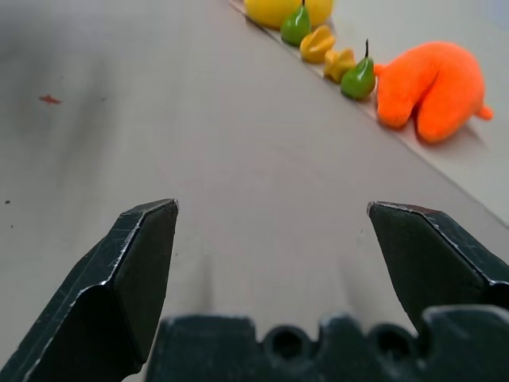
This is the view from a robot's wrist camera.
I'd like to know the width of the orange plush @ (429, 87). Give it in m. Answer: 0.094 meters
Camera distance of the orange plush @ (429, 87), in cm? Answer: 26.4 centimeters
